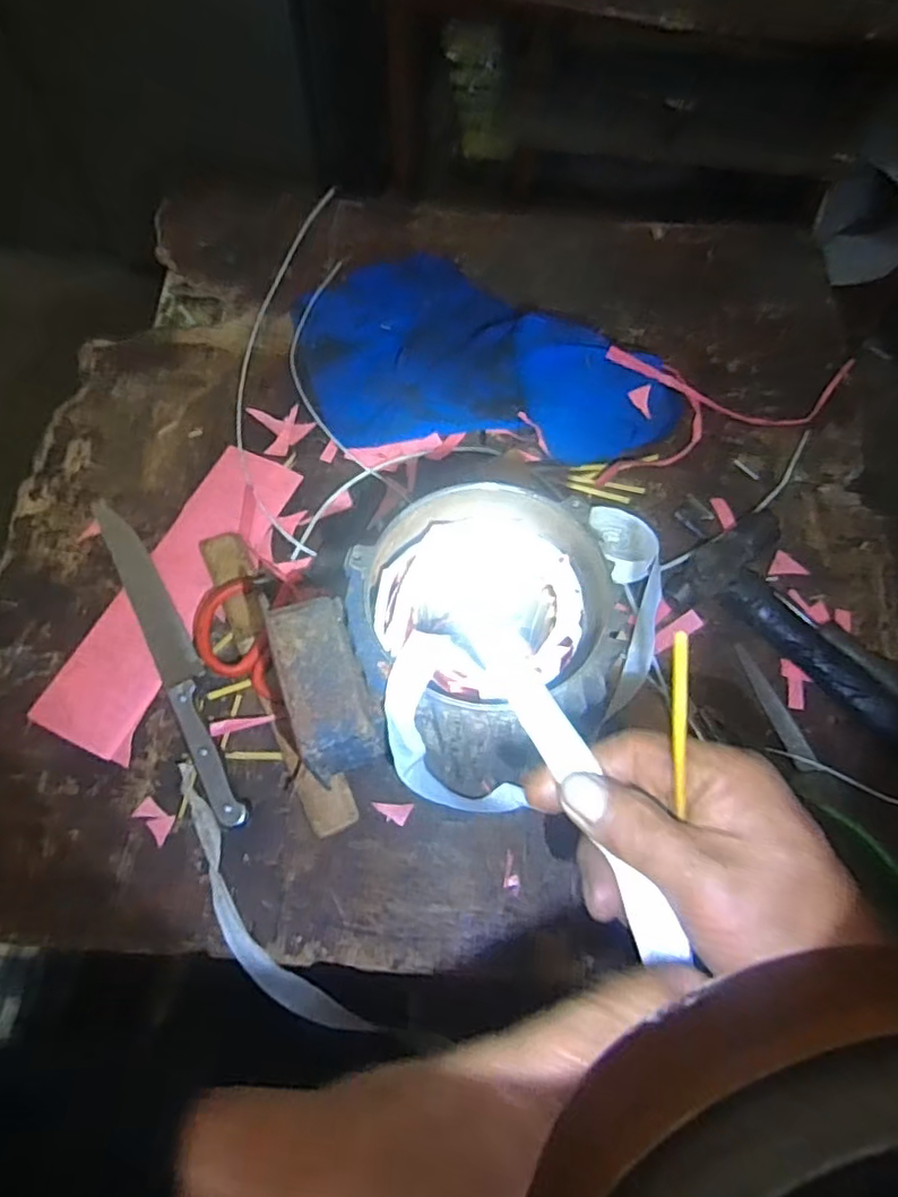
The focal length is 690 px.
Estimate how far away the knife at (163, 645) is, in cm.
51.4
